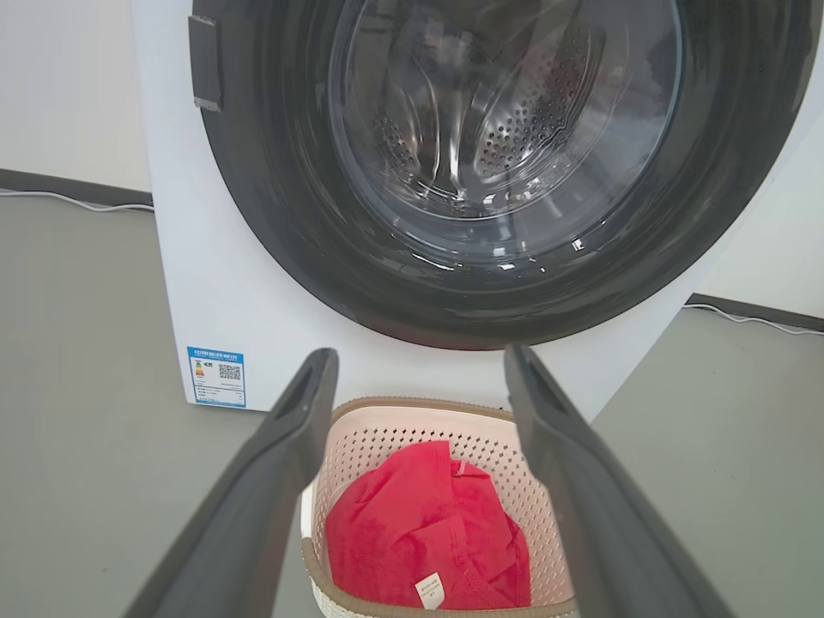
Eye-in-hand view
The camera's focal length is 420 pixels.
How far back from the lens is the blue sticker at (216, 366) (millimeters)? Approximately 551 mm.
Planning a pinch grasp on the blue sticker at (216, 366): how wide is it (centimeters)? Approximately 6.9 cm.
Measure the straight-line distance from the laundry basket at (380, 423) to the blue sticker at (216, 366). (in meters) Approximately 0.232 m.
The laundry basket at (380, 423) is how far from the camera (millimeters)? Approximately 527 mm.
